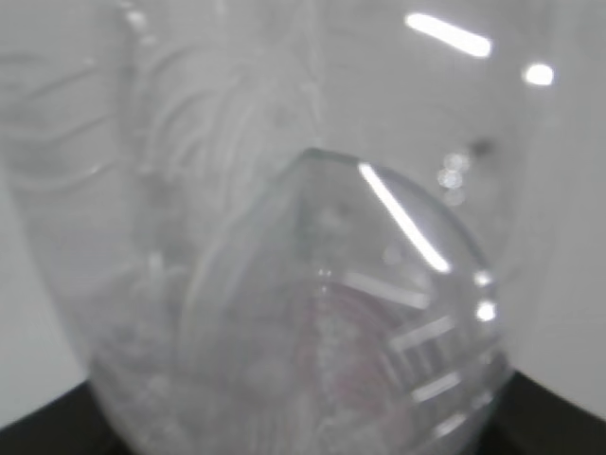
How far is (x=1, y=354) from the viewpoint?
6.83 inches

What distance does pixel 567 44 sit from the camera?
13.53 inches
